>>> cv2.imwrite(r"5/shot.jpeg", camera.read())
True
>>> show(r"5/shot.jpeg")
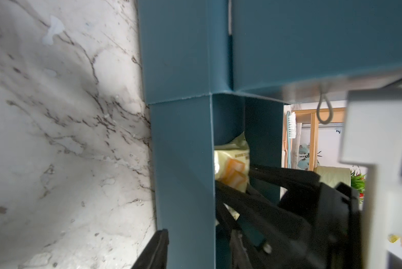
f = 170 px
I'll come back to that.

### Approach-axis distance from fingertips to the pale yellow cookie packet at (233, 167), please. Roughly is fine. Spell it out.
Seven centimetres

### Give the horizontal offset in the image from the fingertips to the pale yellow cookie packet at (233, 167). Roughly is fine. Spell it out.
Right three centimetres

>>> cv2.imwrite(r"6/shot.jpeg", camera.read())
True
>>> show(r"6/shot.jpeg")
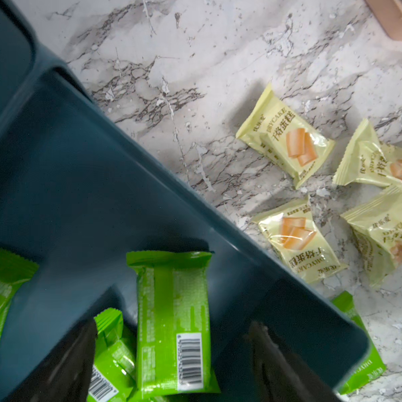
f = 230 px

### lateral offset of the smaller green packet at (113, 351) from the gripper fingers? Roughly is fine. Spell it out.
Left four centimetres

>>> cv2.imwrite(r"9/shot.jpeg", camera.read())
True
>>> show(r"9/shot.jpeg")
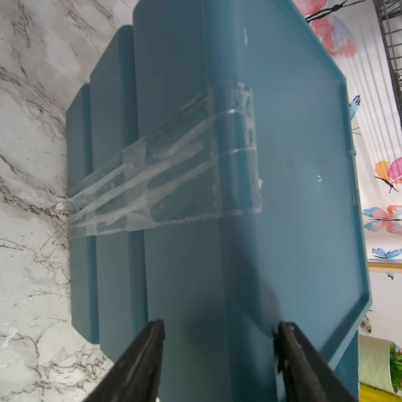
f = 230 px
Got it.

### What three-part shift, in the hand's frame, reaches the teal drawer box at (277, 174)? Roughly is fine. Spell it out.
Right three centimetres; up five centimetres; forward four centimetres

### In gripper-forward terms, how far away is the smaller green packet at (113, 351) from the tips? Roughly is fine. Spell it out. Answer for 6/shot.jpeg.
Three centimetres

